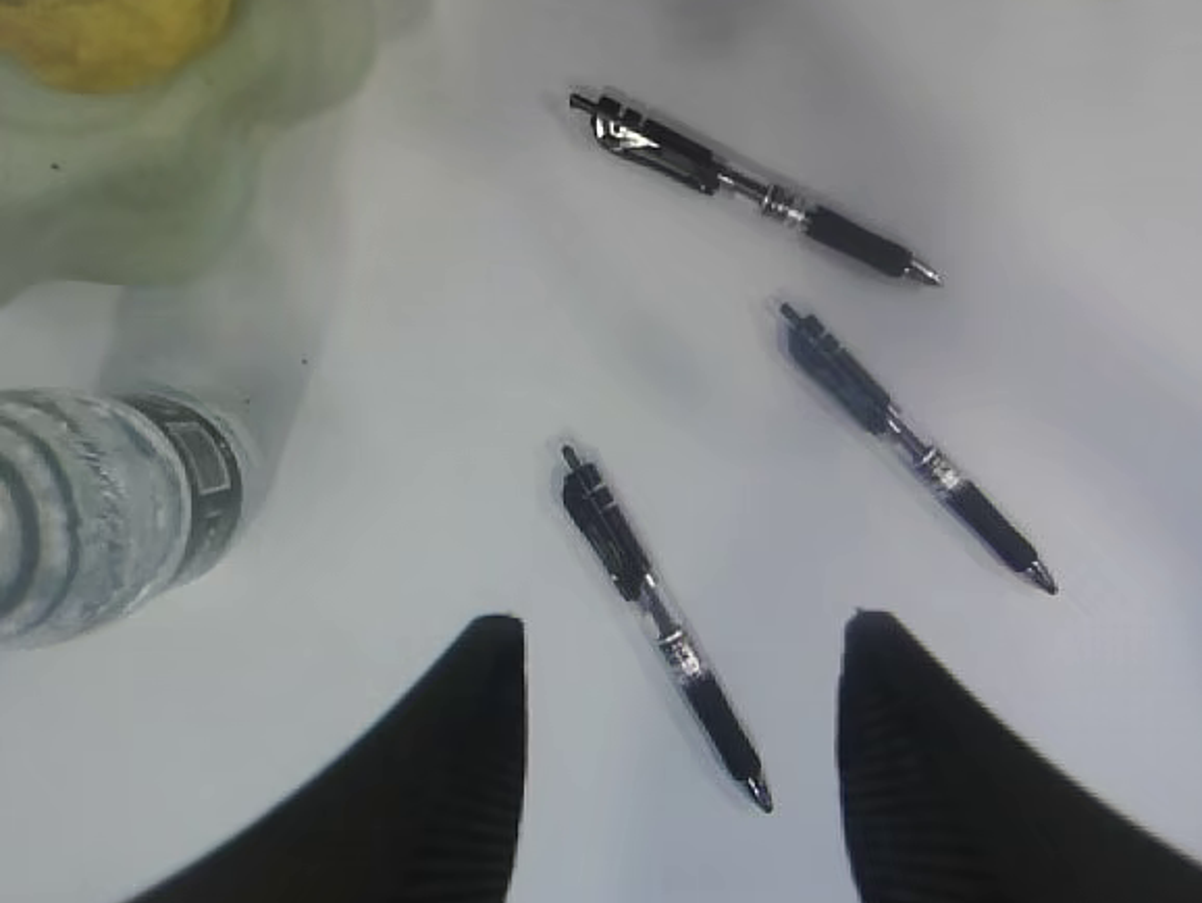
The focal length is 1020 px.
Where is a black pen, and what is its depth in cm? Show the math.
Location: (816, 348)
Opposite edges: (789, 323), (1057, 591)
Size in the image = √((1057 − 789)² + (591 − 323)²) = 379 px
True size ≈ 14.4 cm
Depth = focal length × true size ÷ size in the image = 1020 × 14.4 ÷ 379 = 38.8 cm
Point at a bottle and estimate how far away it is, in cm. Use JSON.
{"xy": [127, 492], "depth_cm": 23.3}
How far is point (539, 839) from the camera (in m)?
0.357
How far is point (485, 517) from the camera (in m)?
0.352
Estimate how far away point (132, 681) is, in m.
0.333
